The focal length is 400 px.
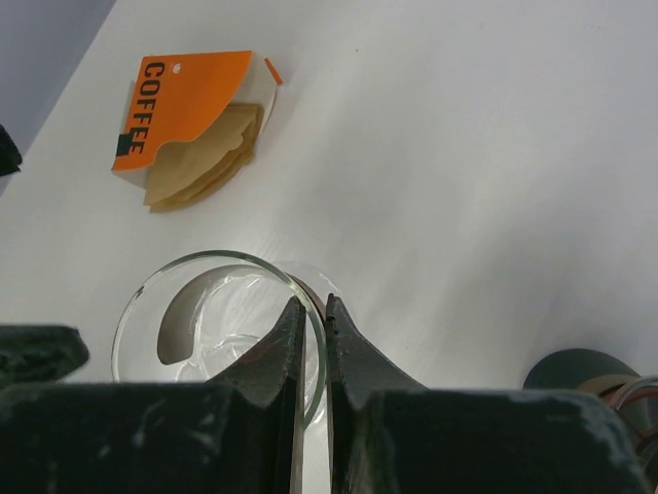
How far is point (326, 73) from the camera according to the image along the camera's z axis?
0.41m

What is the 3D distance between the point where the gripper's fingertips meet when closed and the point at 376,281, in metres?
0.23

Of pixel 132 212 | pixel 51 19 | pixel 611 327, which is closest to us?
pixel 611 327

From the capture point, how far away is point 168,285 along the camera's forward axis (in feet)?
0.53

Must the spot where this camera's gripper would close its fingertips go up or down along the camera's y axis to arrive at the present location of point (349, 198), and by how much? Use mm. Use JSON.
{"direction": "up", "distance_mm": 70}

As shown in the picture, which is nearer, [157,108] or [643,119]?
[643,119]

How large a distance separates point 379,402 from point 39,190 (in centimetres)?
58.6

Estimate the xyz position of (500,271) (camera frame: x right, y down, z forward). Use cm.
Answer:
(14.7, 1.8, 34.4)

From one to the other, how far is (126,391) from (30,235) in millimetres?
566

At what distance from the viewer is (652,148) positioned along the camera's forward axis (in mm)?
328

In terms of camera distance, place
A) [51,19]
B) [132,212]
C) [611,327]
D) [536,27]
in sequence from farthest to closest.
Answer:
[51,19]
[132,212]
[536,27]
[611,327]

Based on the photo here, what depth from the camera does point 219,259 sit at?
163 mm

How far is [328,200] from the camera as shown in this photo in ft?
1.29

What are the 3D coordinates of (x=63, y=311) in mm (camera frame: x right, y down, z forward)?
(-302, 69, 453)

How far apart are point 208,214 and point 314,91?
0.17 metres

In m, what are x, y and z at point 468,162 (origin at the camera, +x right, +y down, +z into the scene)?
(0.127, -0.080, 0.364)

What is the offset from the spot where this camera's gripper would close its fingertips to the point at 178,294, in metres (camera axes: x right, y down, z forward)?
(-0.059, -0.002, 0.019)

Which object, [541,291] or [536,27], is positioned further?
[536,27]

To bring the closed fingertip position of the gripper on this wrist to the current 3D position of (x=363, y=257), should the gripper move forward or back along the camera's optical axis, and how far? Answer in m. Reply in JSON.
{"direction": "forward", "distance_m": 0.227}

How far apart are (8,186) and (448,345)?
55.5cm

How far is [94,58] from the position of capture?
49.9 cm

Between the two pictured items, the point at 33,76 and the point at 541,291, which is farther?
the point at 33,76

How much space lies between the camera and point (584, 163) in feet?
1.11

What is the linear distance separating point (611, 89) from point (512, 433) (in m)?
0.42

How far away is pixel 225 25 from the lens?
17.92 inches

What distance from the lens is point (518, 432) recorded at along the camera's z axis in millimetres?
31

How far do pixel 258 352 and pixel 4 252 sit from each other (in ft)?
1.80
